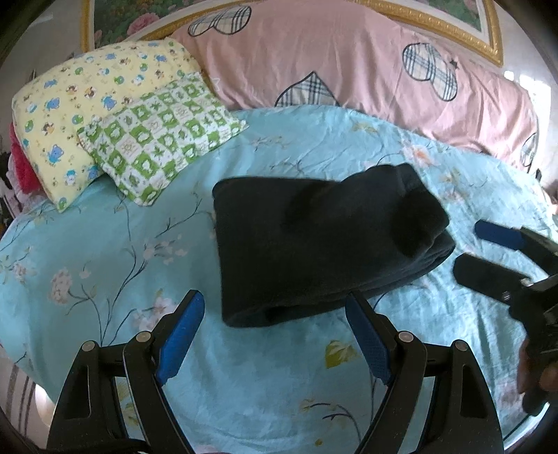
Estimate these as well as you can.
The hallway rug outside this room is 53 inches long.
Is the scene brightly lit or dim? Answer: Brightly lit
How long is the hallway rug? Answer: 53 inches
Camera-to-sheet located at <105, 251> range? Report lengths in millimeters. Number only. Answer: 238
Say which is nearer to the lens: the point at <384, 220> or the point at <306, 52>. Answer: point at <384, 220>
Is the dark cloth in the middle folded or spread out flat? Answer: It is loosely folded over on itself.
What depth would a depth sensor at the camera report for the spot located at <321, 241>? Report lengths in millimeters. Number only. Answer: 175
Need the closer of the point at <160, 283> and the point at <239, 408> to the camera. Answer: point at <239, 408>
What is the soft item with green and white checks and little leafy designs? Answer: Pillow
